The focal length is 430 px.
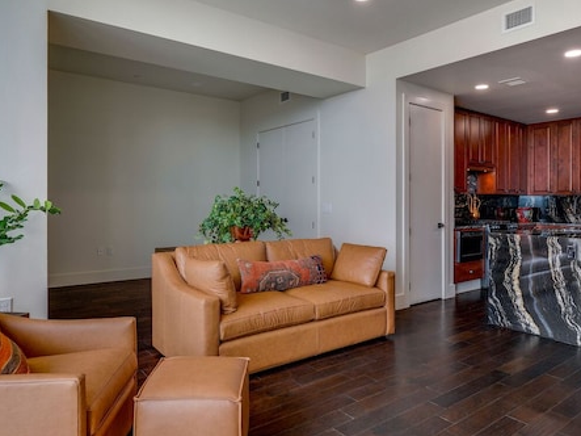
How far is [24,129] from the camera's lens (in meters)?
3.10

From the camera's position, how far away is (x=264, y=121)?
7011mm

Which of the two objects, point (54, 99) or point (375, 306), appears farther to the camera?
point (54, 99)

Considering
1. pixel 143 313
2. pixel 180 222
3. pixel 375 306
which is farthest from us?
pixel 180 222

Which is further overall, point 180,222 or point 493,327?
point 180,222

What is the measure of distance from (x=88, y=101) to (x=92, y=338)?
483 cm

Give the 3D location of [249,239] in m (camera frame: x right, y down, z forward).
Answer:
(-0.38, 0.20, 4.17)

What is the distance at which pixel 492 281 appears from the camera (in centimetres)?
410

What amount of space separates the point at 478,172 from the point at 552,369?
3912 mm

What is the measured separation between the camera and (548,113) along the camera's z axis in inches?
238

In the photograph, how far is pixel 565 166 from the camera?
20.7ft

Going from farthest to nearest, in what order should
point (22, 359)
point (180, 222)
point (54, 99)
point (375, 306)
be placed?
point (180, 222)
point (54, 99)
point (375, 306)
point (22, 359)

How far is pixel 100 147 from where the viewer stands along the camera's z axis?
21.0 ft

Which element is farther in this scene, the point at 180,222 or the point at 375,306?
the point at 180,222

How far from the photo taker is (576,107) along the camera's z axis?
5594 mm

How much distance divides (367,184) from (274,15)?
2141 mm

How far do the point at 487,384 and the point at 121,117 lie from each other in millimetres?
5939

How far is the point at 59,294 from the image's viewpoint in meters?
5.73

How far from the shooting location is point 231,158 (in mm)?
7618

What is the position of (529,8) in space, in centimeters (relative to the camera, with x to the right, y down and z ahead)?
(198, -174, 327)

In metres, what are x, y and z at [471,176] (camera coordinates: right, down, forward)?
(2.81, -0.64, 6.36)

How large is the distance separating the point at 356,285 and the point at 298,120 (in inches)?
123

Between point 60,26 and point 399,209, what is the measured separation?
141 inches
